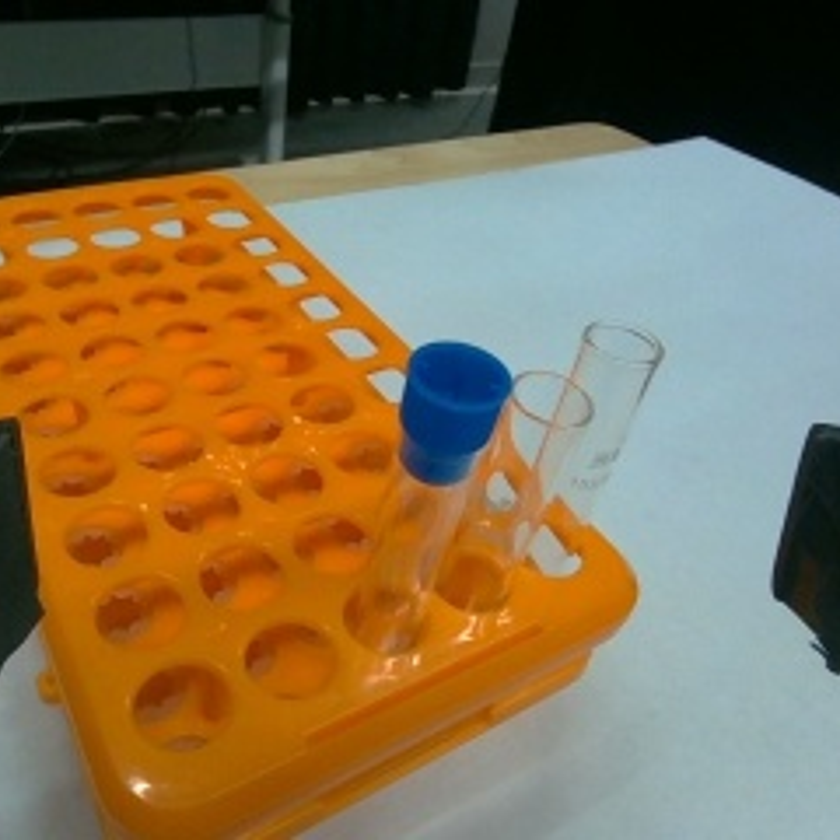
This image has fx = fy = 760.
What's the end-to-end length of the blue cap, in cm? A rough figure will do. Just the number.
2
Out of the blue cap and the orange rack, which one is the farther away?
orange rack
